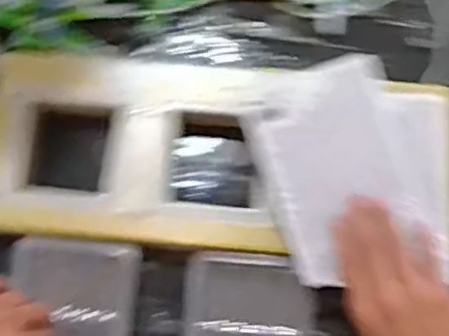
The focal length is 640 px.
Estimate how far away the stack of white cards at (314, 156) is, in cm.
54.0
